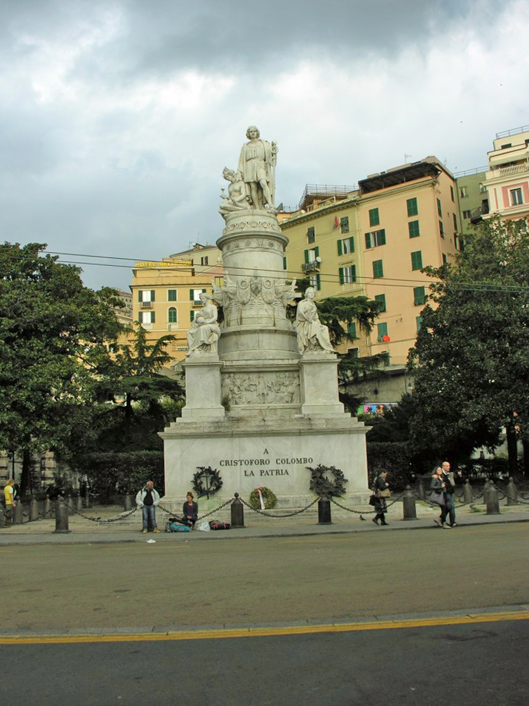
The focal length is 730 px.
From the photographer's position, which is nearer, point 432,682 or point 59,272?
point 432,682

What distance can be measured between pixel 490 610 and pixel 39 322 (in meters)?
25.0

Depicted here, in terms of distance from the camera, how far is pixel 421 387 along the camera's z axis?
3291cm

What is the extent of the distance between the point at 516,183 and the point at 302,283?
23.8 metres

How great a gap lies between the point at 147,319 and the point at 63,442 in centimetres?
4121

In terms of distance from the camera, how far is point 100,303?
33.6 meters

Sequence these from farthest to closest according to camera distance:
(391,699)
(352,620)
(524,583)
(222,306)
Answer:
(222,306)
(524,583)
(352,620)
(391,699)

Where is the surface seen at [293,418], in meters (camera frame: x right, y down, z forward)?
(0.96, 2.18, 24.28)

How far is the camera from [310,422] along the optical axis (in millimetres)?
24156

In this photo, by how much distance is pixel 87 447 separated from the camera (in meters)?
32.9

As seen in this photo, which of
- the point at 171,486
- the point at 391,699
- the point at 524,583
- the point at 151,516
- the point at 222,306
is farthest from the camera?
the point at 222,306

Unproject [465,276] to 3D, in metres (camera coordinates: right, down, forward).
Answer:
(9.18, -3.50, 33.09)

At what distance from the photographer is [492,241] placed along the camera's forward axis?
34.4m

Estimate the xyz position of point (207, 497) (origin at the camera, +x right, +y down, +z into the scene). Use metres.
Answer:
(-1.82, 4.62, 23.25)

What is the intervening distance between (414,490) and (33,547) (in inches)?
714

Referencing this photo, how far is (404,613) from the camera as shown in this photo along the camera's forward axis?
794 cm

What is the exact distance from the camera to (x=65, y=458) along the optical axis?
30375mm

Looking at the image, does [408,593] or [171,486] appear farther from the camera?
[171,486]

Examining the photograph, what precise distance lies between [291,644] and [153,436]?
3128 cm

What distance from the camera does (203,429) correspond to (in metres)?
23.8

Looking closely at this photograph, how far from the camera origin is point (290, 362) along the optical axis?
25750 mm

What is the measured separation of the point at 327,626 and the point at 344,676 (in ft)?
5.48

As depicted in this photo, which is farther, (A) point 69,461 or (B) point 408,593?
(A) point 69,461
